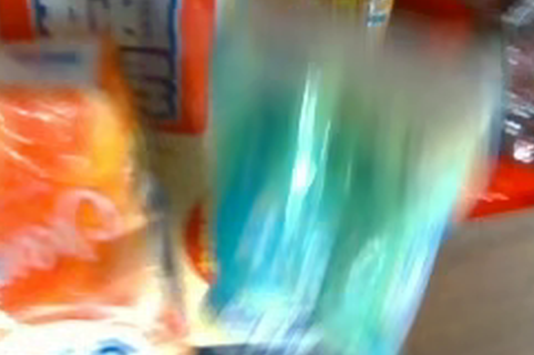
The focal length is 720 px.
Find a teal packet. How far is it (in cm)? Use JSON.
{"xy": [351, 114], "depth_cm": 13.9}
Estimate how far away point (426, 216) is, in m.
0.143
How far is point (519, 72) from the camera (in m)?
0.159
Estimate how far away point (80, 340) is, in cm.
15.4
